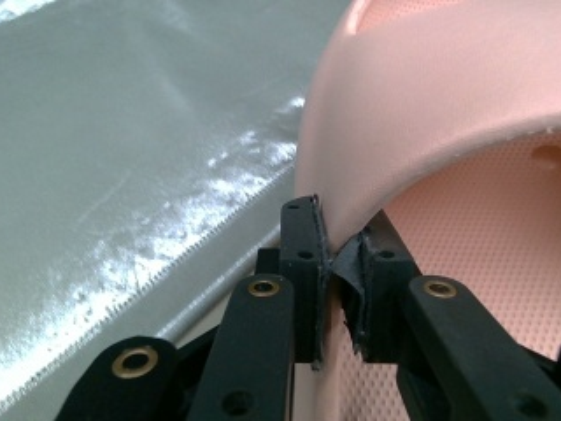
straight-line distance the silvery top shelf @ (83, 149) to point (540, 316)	0.224 m
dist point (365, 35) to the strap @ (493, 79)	0.045 m
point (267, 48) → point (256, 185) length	0.113 m
